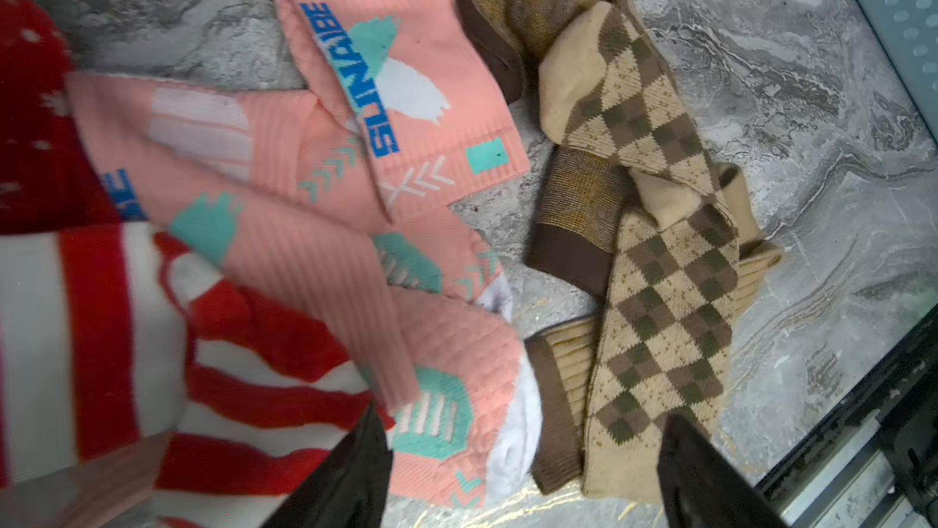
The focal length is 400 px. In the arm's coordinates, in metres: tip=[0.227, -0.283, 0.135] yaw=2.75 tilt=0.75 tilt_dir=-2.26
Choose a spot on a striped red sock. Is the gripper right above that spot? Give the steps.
Striped red sock: pixel (84, 338)
Spot straight below the gripper: (473, 383)
Error right in the image: about -0.132 m
Error up in the image: about 0.021 m
Image right, in the arm's axes = (cos(yaw), sin(yaw)) = (cos(2.75), sin(2.75)) = (-0.924, 0.382)
Image up, in the arm's axes = (-sin(yaw), cos(yaw)) = (-0.382, -0.924)
Move = error right * image right + error up * image up = -0.132 * (-0.924, 0.382) + 0.021 * (-0.382, -0.924) = (0.114, -0.070) m
Target = tip + move = (0.227, -0.283) + (0.114, -0.070) = (0.341, -0.353) m
Length of the move = sqrt(0.114^2 + (-0.070)^2) = 0.134 m
Lined up (within 0.02 m)? 0.134 >= 0.02, so no
